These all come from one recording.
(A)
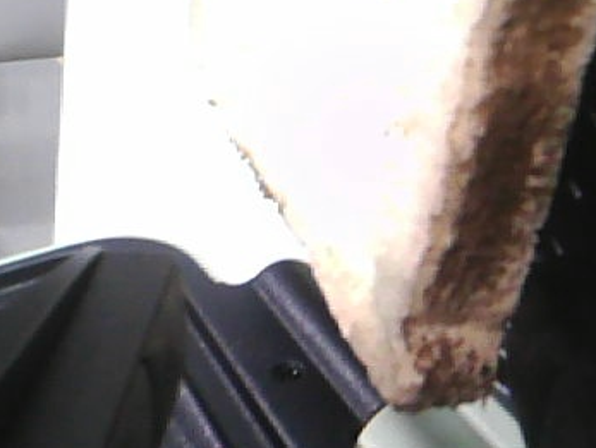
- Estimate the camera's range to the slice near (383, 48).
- around 11.3 cm
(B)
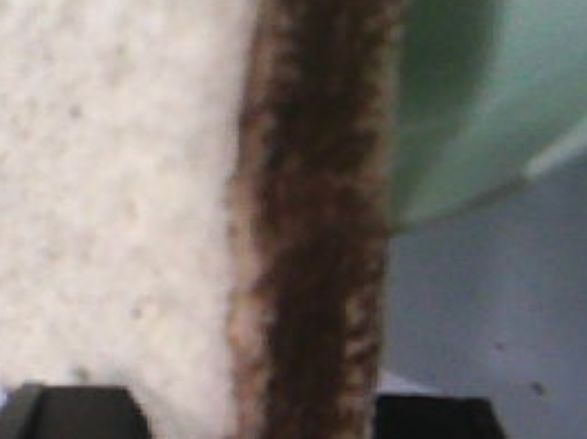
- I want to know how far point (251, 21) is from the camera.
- around 8.3 cm
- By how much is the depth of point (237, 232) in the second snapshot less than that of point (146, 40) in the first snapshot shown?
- 35.4 cm
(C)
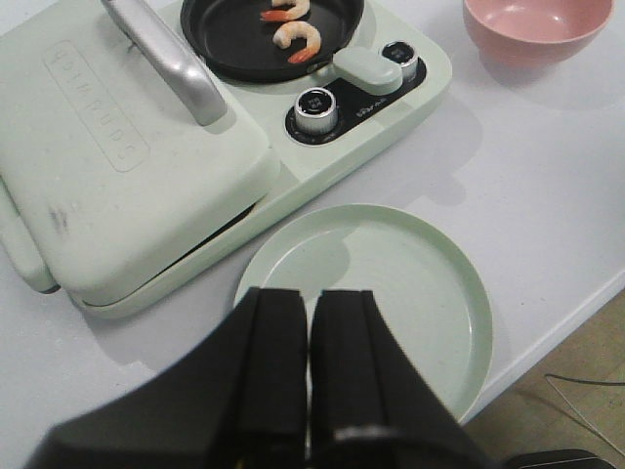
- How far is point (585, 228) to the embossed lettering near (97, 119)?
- around 38.2 cm
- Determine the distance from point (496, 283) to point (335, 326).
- around 30.5 cm
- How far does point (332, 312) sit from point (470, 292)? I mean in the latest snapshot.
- around 27.8 cm
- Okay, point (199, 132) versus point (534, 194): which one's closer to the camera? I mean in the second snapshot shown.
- point (199, 132)
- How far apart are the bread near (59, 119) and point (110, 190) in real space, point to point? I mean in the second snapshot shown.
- around 1.1 cm
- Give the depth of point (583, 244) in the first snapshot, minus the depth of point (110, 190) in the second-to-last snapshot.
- 3.3 cm
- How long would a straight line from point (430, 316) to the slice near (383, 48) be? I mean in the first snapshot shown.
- around 3.6 cm
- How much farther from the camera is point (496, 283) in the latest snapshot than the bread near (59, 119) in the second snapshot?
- 25.9 cm
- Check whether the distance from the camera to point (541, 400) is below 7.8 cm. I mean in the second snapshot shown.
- no
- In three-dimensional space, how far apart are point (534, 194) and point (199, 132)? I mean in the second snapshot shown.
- around 4.6 cm
